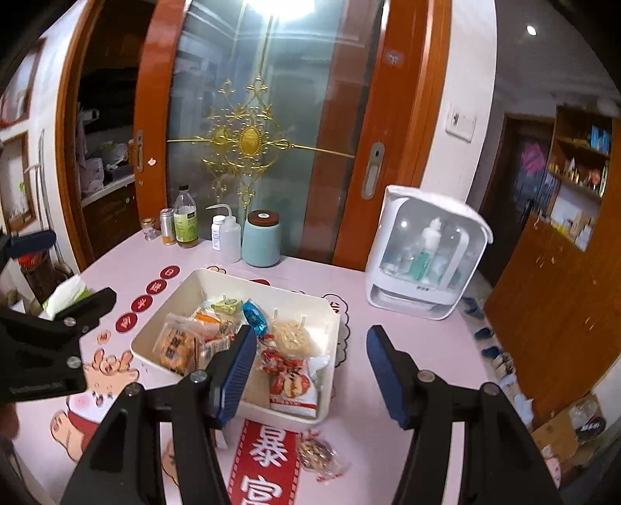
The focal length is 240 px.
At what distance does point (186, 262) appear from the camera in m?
0.61

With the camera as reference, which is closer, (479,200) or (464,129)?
(464,129)

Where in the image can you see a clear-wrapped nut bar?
(316, 453)

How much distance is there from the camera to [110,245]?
1.16 metres

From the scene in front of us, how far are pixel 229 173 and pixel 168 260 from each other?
0.32 meters

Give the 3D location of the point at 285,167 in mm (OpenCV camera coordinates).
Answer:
(-72, -282, 623)

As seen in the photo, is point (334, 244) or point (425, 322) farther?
point (334, 244)

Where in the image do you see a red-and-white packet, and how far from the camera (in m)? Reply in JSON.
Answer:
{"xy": [293, 389], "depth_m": 0.324}

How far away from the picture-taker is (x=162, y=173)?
62.9 cm

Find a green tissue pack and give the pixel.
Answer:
[64, 293]

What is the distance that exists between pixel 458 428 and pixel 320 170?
70.6cm

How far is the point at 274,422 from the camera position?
28.3 centimetres

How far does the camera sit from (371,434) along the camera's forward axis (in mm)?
312

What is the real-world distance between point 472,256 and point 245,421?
56.5 centimetres

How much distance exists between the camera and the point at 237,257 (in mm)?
654

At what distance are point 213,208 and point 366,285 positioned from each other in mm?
535

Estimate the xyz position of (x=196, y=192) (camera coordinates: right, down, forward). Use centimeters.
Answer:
(-37.5, -24.7, 68.8)

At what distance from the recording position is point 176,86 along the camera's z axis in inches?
19.05

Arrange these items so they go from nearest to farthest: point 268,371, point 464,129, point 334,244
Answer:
point 268,371
point 464,129
point 334,244

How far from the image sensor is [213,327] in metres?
0.36
